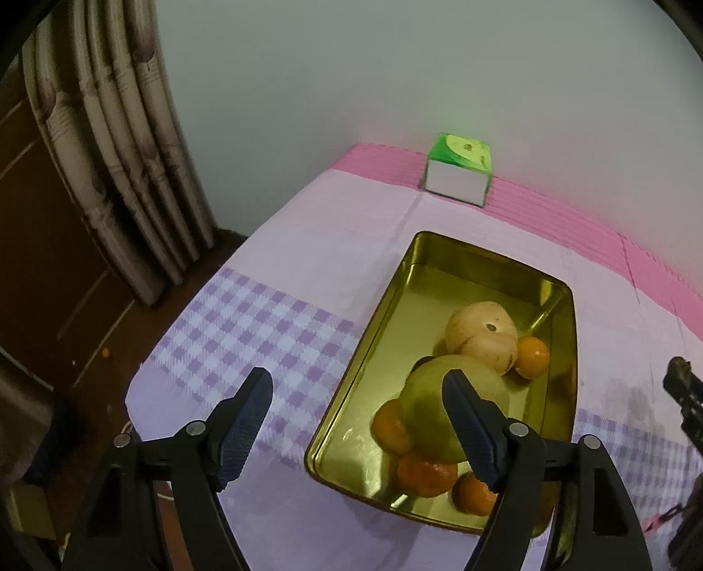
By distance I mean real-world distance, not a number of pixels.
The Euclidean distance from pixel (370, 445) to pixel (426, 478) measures 0.054m.
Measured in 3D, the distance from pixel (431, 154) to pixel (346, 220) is 0.157m.
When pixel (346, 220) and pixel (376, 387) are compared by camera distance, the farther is pixel (346, 220).
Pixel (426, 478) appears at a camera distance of 0.138m.
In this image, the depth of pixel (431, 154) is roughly 0.352m.
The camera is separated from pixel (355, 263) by 0.294m.
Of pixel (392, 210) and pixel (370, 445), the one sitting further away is pixel (392, 210).
